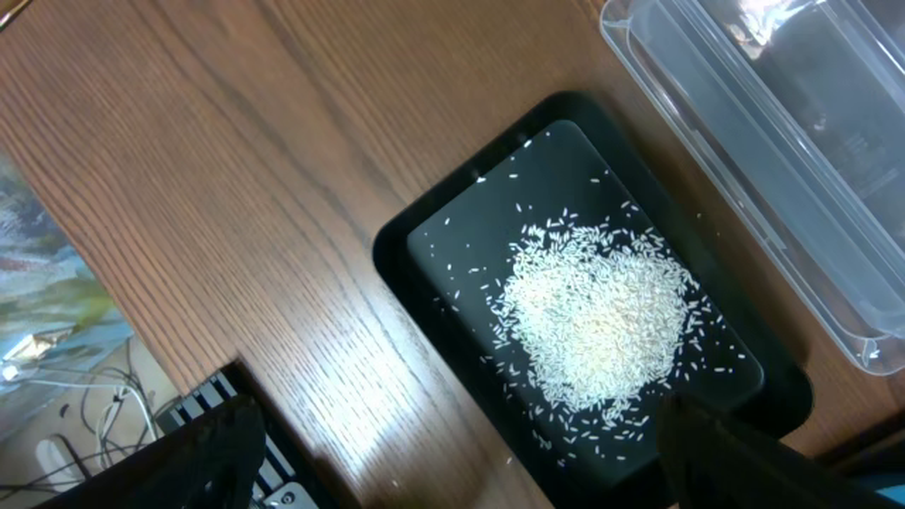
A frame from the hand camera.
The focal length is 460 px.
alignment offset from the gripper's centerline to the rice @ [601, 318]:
11.0 cm right and 12.2 cm down
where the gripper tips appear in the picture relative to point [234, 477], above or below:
above
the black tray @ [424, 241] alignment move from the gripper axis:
2.4 cm left and 7.5 cm down
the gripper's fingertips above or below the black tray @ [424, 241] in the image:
below
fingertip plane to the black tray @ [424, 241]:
25.5 cm
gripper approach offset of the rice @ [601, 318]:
21.8 cm
